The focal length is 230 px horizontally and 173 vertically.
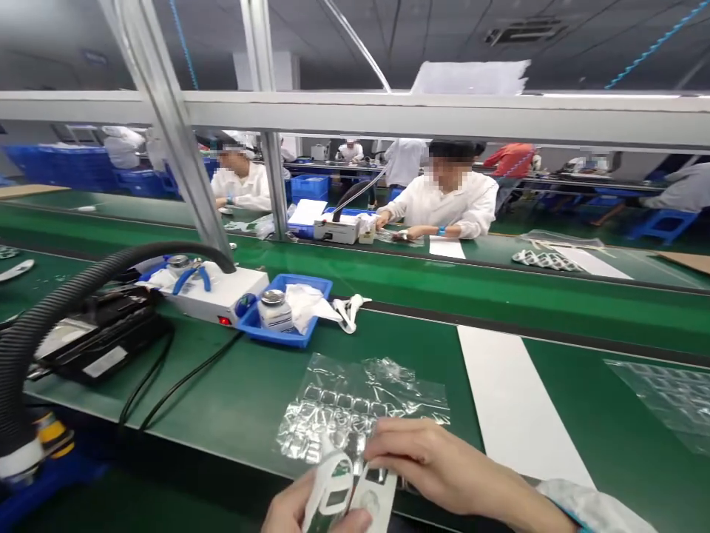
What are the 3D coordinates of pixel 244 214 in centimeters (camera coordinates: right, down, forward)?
(-58.7, -36.3, 115.8)

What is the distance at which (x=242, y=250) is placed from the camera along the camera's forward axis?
1.299 metres

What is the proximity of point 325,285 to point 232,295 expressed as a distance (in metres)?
0.201

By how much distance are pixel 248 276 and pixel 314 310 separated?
0.556 ft

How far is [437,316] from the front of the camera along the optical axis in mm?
556

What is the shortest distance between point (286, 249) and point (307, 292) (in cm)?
44.3

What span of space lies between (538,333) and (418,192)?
87.9 centimetres

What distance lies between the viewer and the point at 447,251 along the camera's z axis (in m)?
0.913

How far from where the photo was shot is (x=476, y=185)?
1.027 meters

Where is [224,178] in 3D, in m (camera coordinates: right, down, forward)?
(-0.726, -0.647, 1.202)

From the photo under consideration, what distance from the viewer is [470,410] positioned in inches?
14.87

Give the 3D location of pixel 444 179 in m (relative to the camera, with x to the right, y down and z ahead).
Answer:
(0.362, -0.475, 0.981)

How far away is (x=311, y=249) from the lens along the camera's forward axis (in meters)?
0.896

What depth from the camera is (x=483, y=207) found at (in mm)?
995

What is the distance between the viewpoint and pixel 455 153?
2.814 ft

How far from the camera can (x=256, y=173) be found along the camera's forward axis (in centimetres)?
117.6
